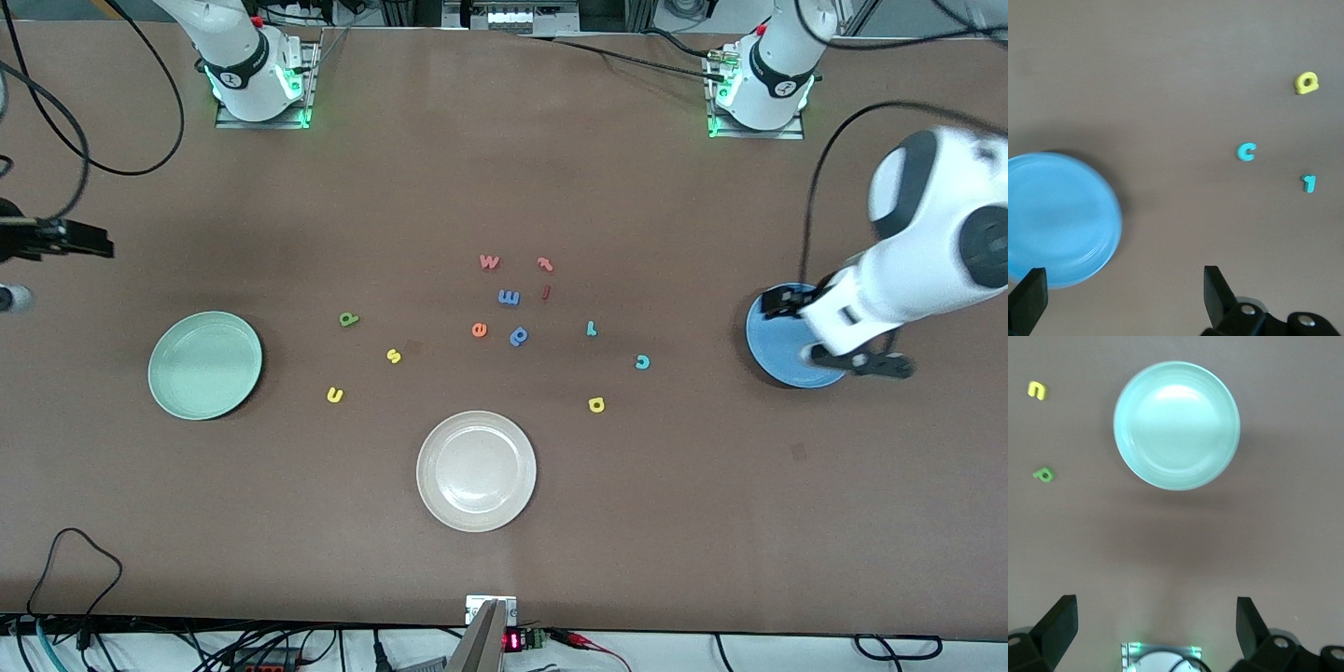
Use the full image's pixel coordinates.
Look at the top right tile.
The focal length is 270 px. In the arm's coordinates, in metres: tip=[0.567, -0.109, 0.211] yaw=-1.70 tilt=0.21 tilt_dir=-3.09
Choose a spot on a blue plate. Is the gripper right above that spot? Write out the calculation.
Blue plate: pixel (1044, 219)
Where the gripper would land: (1130, 168)
Gap right in the picture ≈ -0.126 m
Gap up in the picture ≈ -0.070 m
Picture right, in the arm's axes = (cos(yaw), sin(yaw)) = (cos(-1.70), sin(-1.70)) = (-0.129, -0.992)
Picture up, in the arm's axes = (-sin(yaw), cos(yaw)) = (0.992, -0.129)
Move = gap right × picture right + gap up × picture up = -0.126 × (-0.129, -0.992) + (-0.070) × (0.992, -0.129) = (-0.053, 0.134) m
Target = tip + move = (0.567, -0.109) + (-0.053, 0.134) = (0.514, 0.025) m
Distance to move = √((-0.053)² + 0.134²) = 0.144 m
Lined up (within 0.02 m)? 0.144 ≥ 0.02, so no
